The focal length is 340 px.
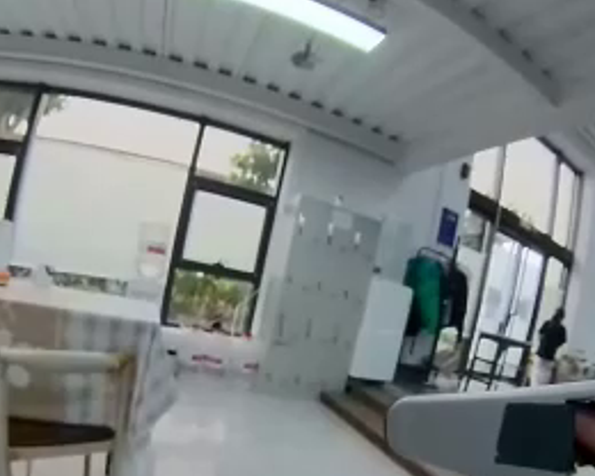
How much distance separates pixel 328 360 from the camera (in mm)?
3121

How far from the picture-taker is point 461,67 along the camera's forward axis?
8.541ft

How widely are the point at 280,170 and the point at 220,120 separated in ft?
2.746

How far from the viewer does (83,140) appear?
3271 mm

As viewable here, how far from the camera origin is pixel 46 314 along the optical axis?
2.666 feet

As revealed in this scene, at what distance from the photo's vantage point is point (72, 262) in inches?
121.16

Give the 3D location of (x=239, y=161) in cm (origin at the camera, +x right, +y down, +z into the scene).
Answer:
(-61.4, -84.0, 380.7)

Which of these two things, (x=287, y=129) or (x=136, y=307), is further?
(x=287, y=129)

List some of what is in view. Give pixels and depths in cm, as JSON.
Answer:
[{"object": "chair", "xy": [56, 431], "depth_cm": 74.2}]

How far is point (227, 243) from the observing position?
3652 millimetres

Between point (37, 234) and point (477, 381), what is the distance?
5.261 meters

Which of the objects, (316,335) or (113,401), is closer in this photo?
(113,401)

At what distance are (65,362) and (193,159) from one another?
3180mm

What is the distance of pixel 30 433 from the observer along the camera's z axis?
68.9cm

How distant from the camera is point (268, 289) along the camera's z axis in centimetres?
337.1

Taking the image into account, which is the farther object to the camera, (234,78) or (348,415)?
(234,78)

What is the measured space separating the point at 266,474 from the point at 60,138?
3655 millimetres

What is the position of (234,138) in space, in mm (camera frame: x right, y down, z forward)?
(-661, -1095, 3815)
